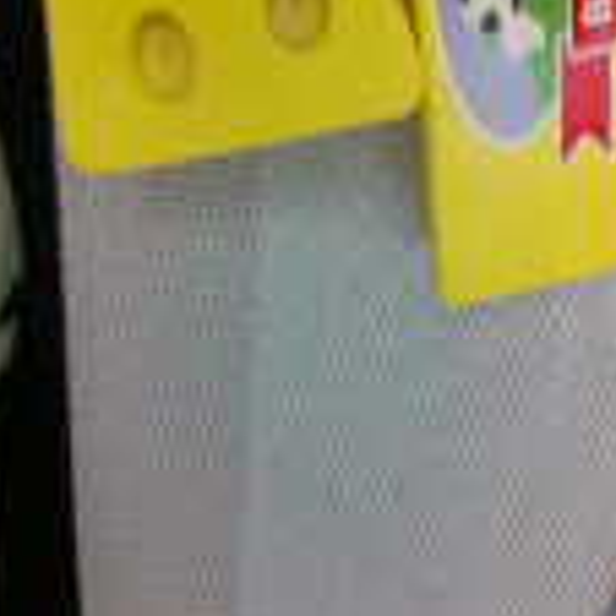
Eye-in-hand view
Input: What depth does the camera see the red label at? In centimetres, please. Answer in JSON.
Output: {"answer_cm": 10.2}
Input: How far away does the yellow holed cheese wedge at <226, 57> sit from the point where this was shot? In centimetres, please. Answer in JSON.
Output: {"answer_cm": 8.3}
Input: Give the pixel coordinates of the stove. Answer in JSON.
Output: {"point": null}
Input: Compared to the point at <35, 220>, how much farther from the lens is the point at <335, 613>? In centimetres, please. Answer in JSON.
Output: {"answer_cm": 3.3}
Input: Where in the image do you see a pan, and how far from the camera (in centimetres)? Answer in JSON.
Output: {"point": null, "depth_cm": null}
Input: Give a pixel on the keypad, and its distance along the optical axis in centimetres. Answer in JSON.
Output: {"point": null, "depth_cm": null}
Input: What's the camera depth reading for the point at <57, 509>? In centimetres, please. Answer in JSON.
Output: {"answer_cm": 14.2}
